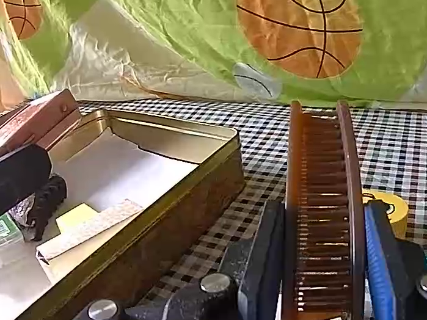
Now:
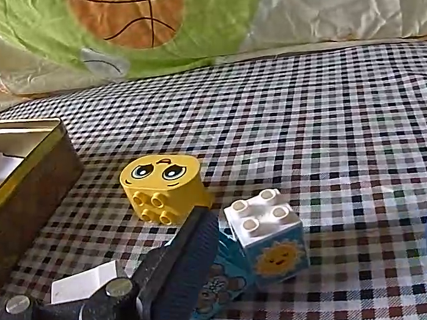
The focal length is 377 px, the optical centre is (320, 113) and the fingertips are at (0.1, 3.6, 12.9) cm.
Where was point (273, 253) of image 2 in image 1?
out of view
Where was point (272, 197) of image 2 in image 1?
out of view
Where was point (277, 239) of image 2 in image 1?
out of view
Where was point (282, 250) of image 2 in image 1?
out of view
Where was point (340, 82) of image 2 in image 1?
out of view
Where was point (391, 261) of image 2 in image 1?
out of view
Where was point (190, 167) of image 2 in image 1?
[399, 206]
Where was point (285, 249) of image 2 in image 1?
out of view
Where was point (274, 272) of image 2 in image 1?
out of view
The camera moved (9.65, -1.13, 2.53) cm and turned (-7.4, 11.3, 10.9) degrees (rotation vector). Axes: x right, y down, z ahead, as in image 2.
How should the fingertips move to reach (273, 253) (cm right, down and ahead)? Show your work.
Match in image 1: out of view, so can't triangulate
Depth by eye ≈ 17.5 cm
Right of the camera ≈ -2.3 cm
Down from the camera ≈ 6.8 cm
From the fingertips = (right, down, depth) - fingertips = (-2.3, 6.8, 17.5) - (0.1, 3.6, 12.9) = (-2.4, 3.2, 4.6) cm
Between the fingers? no
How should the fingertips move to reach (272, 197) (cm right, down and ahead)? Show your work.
Match in image 1: out of view, so can't triangulate
Depth by eye ≈ 18.8 cm
Right of the camera = (x - centre x) · depth / focal length = (272 - 320) · 18.8 / 377 = -2.4 cm
Down from the camera = (y - centre y) · depth / focal length = (197 - 113) · 18.8 / 377 = 4.2 cm
From the fingertips = (right, down, depth) - fingertips = (-2.4, 4.2, 18.8) - (0.1, 3.6, 12.9) = (-2.5, 0.6, 5.9) cm
Between the fingers? no
